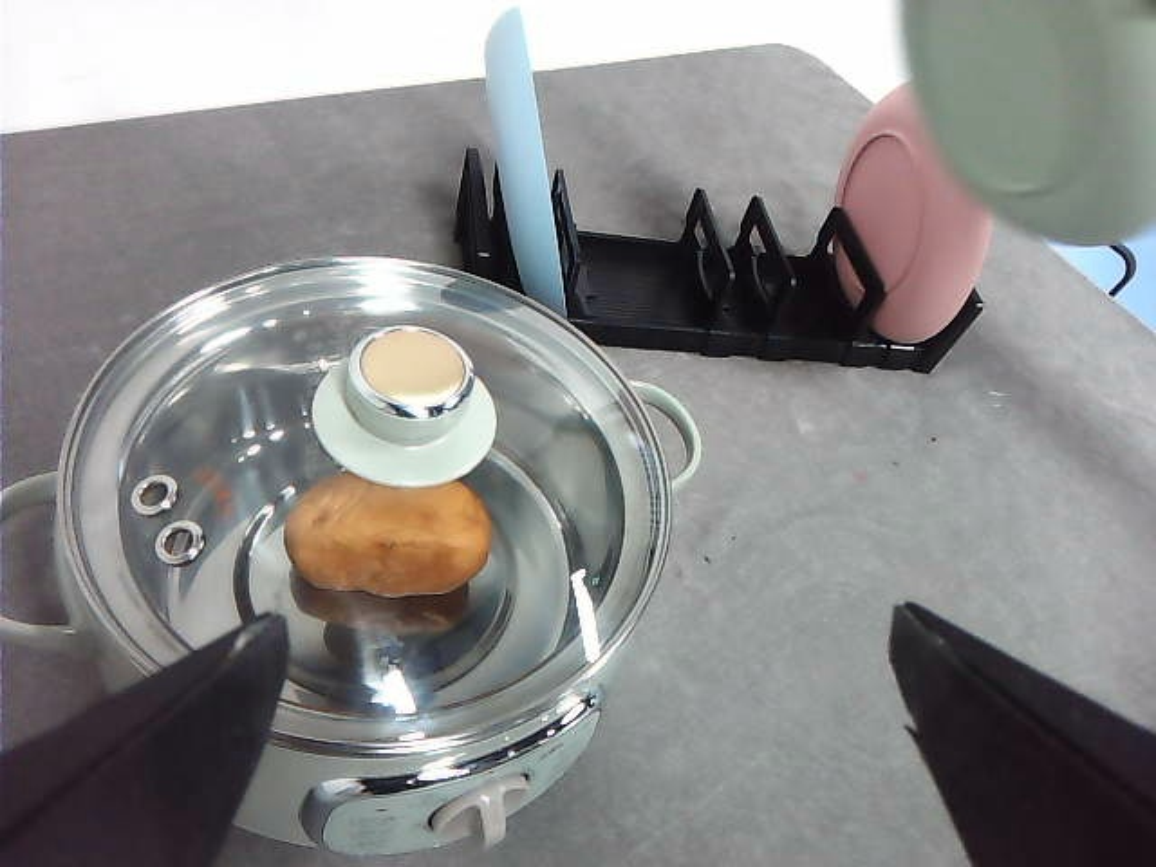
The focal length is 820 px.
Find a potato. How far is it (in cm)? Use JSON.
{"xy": [383, 540], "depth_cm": 37.0}
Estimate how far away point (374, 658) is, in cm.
40.3
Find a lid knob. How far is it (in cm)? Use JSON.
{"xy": [403, 414], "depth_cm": 29.8}
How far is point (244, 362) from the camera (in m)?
0.38
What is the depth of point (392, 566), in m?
0.38
